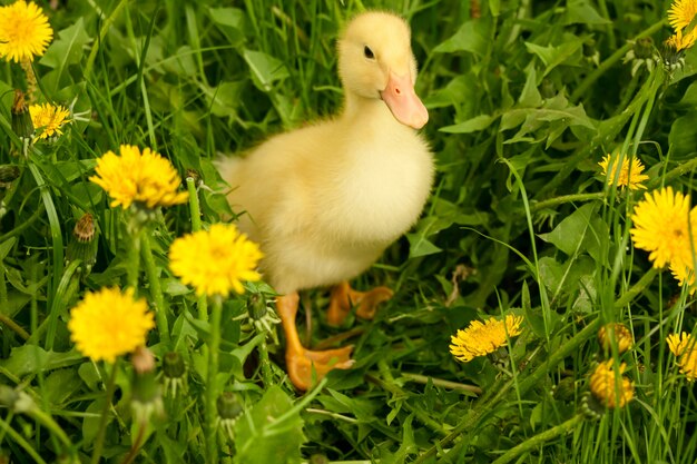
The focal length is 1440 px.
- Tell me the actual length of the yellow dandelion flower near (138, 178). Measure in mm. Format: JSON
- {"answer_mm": 35}
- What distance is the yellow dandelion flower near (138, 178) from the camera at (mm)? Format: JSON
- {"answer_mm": 535}
